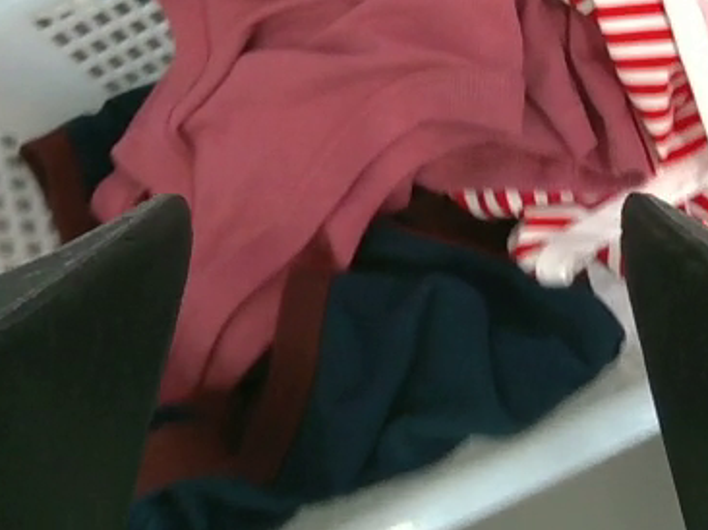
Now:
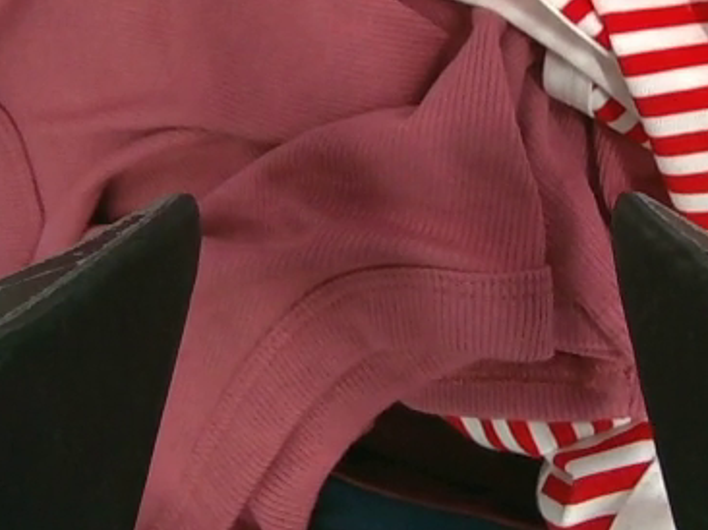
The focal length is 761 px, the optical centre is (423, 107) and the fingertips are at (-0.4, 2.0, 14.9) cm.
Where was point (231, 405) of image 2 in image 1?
[320, 161]
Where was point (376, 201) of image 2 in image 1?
[422, 31]
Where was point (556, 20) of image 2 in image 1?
out of view
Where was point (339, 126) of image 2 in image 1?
out of view
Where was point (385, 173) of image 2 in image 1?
[429, 15]
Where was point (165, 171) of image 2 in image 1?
[292, 21]
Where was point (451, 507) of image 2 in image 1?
[451, 239]
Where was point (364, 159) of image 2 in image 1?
[417, 7]
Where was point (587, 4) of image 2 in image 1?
out of view
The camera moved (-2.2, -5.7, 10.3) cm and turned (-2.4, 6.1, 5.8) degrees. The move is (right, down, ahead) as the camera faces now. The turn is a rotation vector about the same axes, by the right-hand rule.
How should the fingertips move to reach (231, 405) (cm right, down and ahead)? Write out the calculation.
Same point in image 1: (320, 161)
Lens distortion: small
Corrected for the turn = (320, 161) rotated by (2.4, -6.1, -5.8) degrees = (241, 144)
Shift in y = 144 - 405 = -261 px
Pixels from centre = 144 - 107 = 37 px
Depth = (focal length * move down - pixels from centre * move ahead) / shift = (761 * (-5.7) - 37 * 10.3) / (-261) = (-4337.7 - 381.1) / (-261) = -4718.8 / (-261) = 18.1 cm
Right of the camera = (x - centre x) * depth / focal length = (231 - 423) * 18.1 / 761 = -4.6 cm
Down from the camera = (y - centre y) * depth / focal length = (405 - 107) * 18.1 / 761 = 7.1 cm
From the fingertips = (right, down, depth) - fingertips = (-4.6, 7.1, 18.1) - (-0.4, 2.0, 14.9) = (-4.2, 5.1, 3.2) cm
Is that point where the fingertips would close? no
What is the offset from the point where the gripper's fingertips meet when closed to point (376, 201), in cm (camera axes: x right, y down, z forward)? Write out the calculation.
Same point in image 1: (422, 31)
Lens distortion: small
Corrected for the turn = (422, 31) rotated by (2.4, -6.1, -5.8) degrees = (331, 3)
Shift in y = 3 - 201 = -198 px
Pixels from centre = 3 - 107 = -104 px
Depth = (focal length * move down - pixels from centre * move ahead) / shift = (761 * (-5.7) - (-104) * 10.3) / (-198) = (-4337.7 - (-1071.2)) / (-198) = -3266.5 / (-198) = 16.5 cm
Right of the camera = (x - centre x) * depth / focal length = (376 - 423) * 16.5 / 761 = -1.0 cm
Down from the camera = (y - centre y) * depth / focal length = (201 - 107) * 16.5 / 761 = 2.0 cm
From the fingertips = (right, down, depth) - fingertips = (-1.0, 2.0, 16.5) - (-0.4, 2.0, 14.9) = (-0.6, 0.0, 1.6) cm
Is that point where the fingertips would close? maybe
